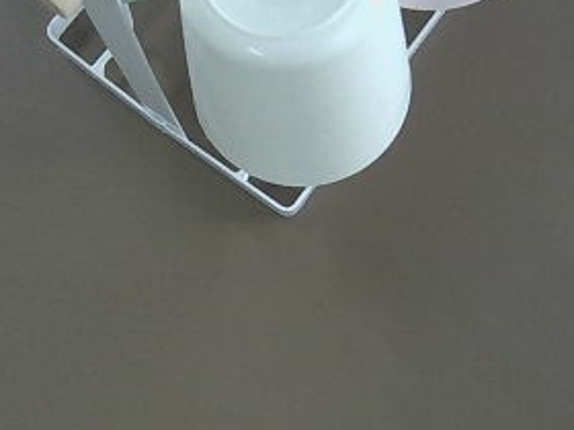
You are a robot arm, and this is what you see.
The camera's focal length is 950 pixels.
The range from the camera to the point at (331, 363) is forty centimetres.
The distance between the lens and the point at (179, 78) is forty-two centimetres.
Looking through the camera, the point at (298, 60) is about twenty-five centimetres away.
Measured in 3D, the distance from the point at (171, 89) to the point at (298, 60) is seventeen centimetres.
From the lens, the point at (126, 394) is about forty centimetres away.
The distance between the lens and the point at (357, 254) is forty centimetres.
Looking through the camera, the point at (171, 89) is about forty-two centimetres away.
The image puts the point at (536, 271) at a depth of forty centimetres.
